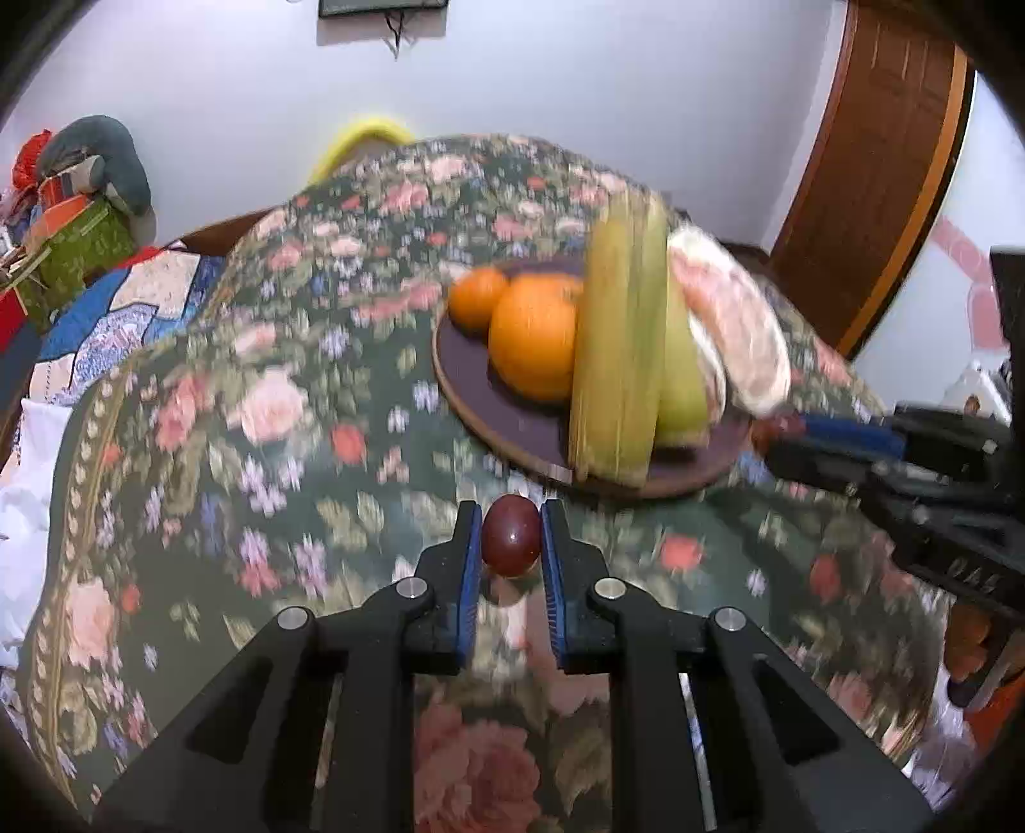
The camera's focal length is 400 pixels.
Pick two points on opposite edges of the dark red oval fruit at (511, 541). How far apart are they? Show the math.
Real size: about 2.6 cm
Edges: (511, 494), (511, 577)
Apparent size = 577 - 494 = 83 px
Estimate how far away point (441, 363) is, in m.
0.194
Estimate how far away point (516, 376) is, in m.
0.183
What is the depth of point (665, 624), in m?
0.064
